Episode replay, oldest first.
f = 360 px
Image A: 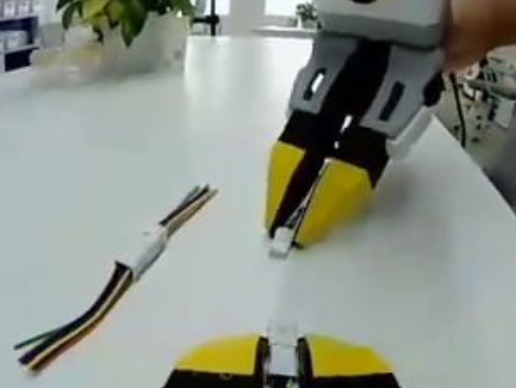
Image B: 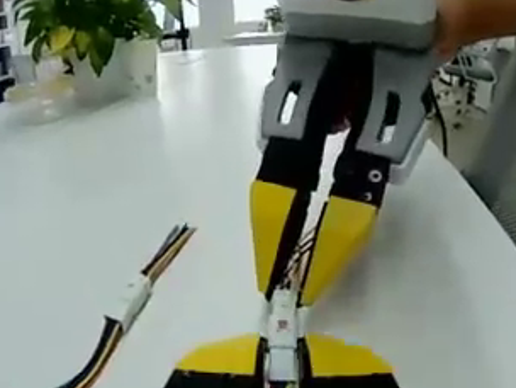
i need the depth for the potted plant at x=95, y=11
58.5 cm
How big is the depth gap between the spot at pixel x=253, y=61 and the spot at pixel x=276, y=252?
92.1 cm
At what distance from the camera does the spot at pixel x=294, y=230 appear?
15.7 cm
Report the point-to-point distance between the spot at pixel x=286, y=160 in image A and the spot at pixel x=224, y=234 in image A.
5.2 cm
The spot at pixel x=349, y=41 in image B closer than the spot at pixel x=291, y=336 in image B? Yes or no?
no
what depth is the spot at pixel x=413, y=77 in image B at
15.5 cm
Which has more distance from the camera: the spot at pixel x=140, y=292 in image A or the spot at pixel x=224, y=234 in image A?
the spot at pixel x=224, y=234 in image A
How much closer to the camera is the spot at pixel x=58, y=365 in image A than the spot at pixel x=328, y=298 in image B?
6.4 cm
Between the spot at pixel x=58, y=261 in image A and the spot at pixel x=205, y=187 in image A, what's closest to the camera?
the spot at pixel x=58, y=261 in image A
